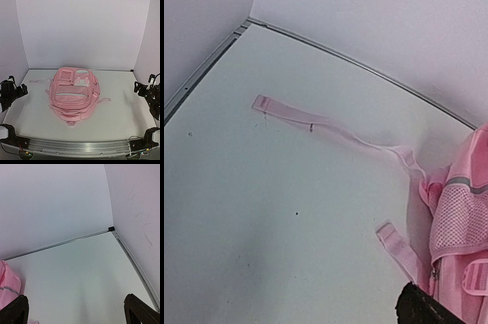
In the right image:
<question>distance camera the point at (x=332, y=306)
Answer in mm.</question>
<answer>242 mm</answer>
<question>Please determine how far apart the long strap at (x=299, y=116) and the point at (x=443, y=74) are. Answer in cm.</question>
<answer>33.0 cm</answer>
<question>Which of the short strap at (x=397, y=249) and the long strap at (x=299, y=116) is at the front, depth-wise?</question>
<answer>the short strap</answer>
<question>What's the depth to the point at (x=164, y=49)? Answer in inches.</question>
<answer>9.9 in</answer>
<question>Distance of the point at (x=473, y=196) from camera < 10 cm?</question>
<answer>no</answer>
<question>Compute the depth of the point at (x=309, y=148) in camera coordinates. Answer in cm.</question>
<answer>33.8 cm</answer>
